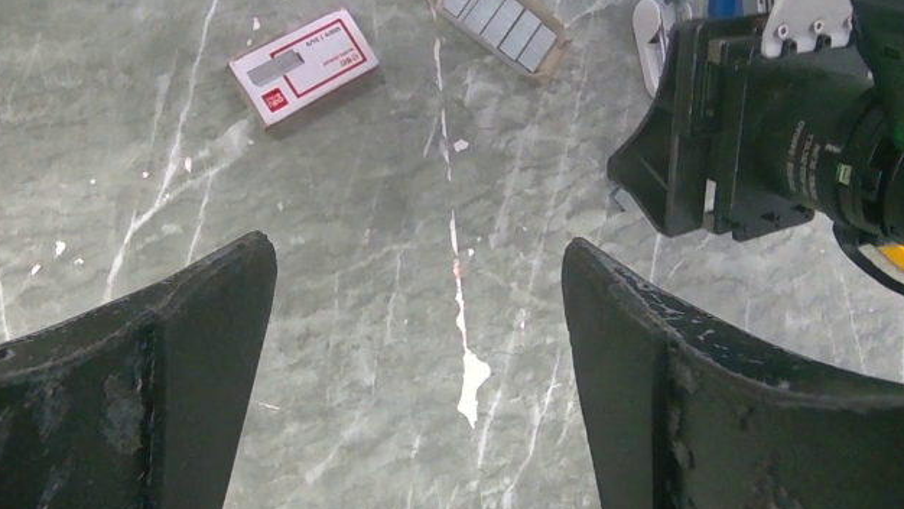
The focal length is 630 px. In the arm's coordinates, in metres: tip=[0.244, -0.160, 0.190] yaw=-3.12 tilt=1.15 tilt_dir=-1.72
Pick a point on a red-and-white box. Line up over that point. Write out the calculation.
Red-and-white box: pixel (318, 57)
Spot straight below the gripper: (308, 284)
Gap right in the picture ≈ -0.004 m
Gap up in the picture ≈ 0.115 m
Picture right, in the arm's axes = (cos(yaw), sin(yaw)) = (cos(-3.12), sin(-3.12)) = (-1.000, -0.022)
Picture up, in the arm's axes = (-sin(yaw), cos(yaw)) = (0.022, -1.000)
Move = gap right × picture right + gap up × picture up = -0.004 × (-1.000, -0.022) + 0.115 × (0.022, -1.000) = (0.007, -0.115) m
New position = tip + move = (0.244, -0.160) + (0.007, -0.115) = (0.251, -0.275) m
Distance to move = √(0.007² + (-0.115)²) = 0.115 m
Lined up already (within 0.02 m)? 0.115 ≥ 0.02, so no
